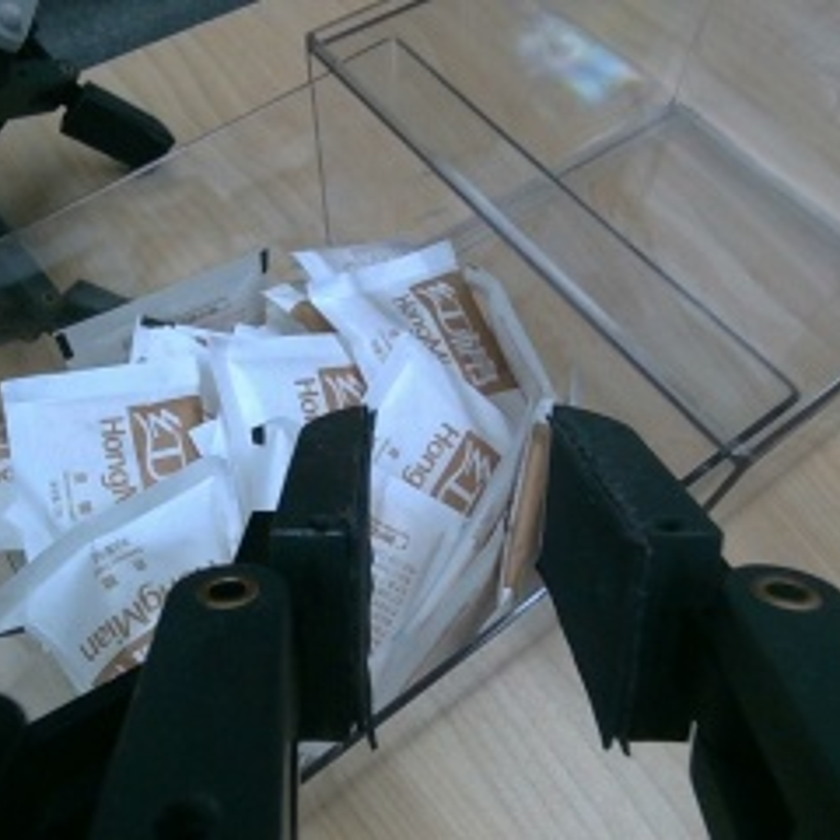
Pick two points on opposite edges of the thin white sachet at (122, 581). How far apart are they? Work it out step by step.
Real span ≈ 4.8 cm
Edges: (48, 641), (231, 495)
Span in the image = √((231 − 48)² + (641 − 495)²) = 234 px
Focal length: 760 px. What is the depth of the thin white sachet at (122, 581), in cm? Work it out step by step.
Depth = focal length × real span / span in the image = 760 × 4.8 / 234 = 15.6 cm
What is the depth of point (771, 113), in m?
0.321
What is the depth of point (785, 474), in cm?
26.1
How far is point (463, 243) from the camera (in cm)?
24.2
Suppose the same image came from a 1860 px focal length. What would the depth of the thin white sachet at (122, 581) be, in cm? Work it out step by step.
Depth = focal length × real span / span in the image = 1860 × 4.8 / 234 = 38.2 cm
